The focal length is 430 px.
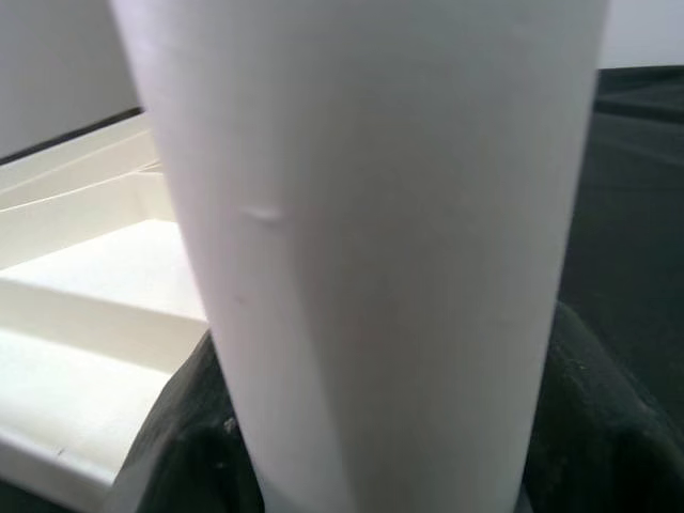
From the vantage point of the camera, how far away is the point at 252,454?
62 mm

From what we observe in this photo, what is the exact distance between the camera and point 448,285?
53mm

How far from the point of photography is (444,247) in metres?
0.051

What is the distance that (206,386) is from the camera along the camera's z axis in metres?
0.063

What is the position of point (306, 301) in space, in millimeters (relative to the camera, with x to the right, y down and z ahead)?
(-5, 6, 55)

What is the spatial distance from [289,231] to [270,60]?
0.019 metres

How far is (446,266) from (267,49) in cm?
3.1

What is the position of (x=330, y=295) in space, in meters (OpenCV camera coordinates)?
(-0.001, 0.005, 0.054)

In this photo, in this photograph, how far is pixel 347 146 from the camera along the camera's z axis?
0.045 metres

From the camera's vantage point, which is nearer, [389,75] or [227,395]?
[389,75]

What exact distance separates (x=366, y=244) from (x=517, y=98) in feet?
0.073

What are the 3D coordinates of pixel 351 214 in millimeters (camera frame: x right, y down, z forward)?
(1, -4, 49)

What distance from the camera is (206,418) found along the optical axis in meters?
0.060

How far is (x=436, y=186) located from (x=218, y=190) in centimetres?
2.6

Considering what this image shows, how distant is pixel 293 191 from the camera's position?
0.049 meters

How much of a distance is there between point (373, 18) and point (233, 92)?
1.6 centimetres

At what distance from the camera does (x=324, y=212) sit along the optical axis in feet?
0.161

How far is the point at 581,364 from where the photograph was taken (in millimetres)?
61

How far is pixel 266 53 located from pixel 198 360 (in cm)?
4.7
